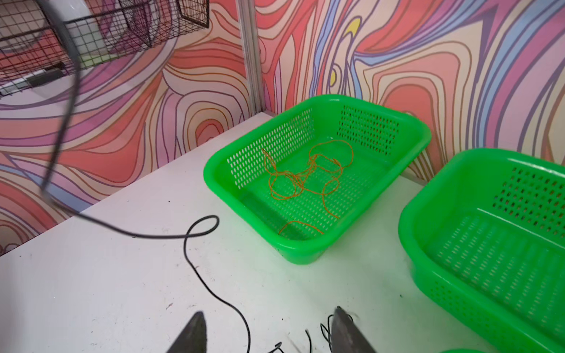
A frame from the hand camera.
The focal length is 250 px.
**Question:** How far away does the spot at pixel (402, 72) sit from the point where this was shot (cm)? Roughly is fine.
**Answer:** 48 cm

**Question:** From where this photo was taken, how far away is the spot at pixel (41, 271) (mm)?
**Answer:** 401 mm

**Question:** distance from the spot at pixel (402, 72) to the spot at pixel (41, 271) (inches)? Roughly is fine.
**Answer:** 29 in

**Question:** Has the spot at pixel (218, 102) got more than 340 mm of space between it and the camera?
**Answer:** yes

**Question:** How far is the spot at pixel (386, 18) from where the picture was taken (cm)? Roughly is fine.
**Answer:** 46 cm

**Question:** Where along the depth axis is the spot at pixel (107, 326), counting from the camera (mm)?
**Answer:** 330 mm

